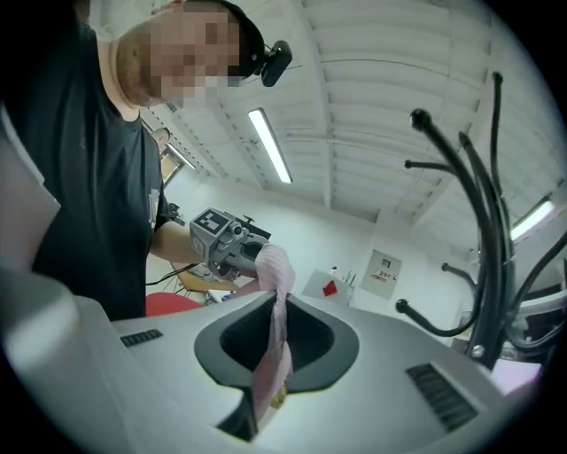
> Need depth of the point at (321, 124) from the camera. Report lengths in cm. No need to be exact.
Roughly 115 centimeters.
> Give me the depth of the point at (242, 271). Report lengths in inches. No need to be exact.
About 9 inches from the camera.
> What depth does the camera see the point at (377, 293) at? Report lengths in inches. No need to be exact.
The camera is 55 inches from the point at (377, 293).
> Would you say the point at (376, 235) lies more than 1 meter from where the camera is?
Yes
